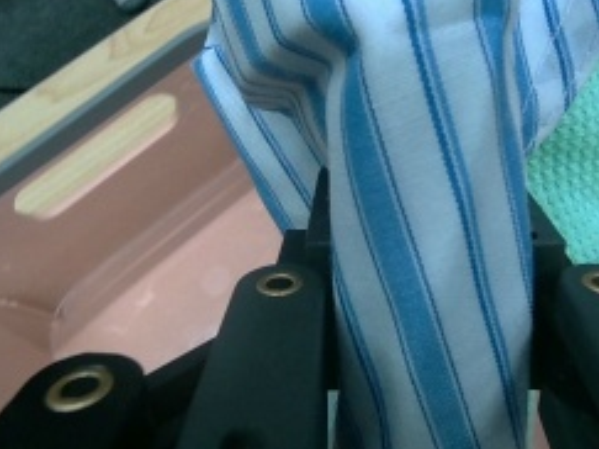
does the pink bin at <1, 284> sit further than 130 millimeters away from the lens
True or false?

true

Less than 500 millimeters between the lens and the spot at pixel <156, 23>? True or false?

true

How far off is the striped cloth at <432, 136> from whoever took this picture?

66 millimeters

